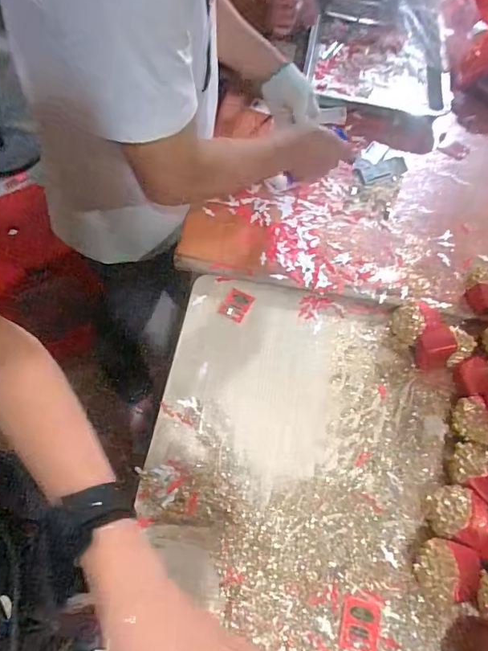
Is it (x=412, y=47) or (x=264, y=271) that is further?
(x=412, y=47)

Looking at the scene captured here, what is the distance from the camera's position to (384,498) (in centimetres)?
62.5

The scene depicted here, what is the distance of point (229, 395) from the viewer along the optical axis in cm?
67.8

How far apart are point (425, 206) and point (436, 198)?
0.122 feet

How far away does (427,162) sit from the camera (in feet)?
3.286

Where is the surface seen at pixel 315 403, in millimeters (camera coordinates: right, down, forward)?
(109, 121, 689)

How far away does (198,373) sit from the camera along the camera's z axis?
688 mm

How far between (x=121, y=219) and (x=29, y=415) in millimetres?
465

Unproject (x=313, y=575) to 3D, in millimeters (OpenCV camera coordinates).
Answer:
(89, 322, 569)

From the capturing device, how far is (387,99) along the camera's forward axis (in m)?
1.236

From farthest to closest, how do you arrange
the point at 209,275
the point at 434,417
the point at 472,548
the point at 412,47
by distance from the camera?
the point at 412,47
the point at 209,275
the point at 434,417
the point at 472,548

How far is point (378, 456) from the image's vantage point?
656 mm

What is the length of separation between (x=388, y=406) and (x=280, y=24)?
0.940 metres

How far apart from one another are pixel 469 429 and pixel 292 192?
1.707 ft

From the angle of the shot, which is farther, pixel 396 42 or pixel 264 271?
pixel 396 42

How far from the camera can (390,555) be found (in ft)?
1.928

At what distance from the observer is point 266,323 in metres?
0.751

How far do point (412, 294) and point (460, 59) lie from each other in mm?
762

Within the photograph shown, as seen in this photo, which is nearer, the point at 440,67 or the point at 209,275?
the point at 209,275

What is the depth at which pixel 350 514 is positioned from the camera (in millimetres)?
608

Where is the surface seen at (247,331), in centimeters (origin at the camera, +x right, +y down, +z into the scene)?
(0.5, 1.1, 73.9)

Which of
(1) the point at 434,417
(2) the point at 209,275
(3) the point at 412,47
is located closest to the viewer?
(1) the point at 434,417

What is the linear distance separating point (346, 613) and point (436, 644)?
4.44 inches
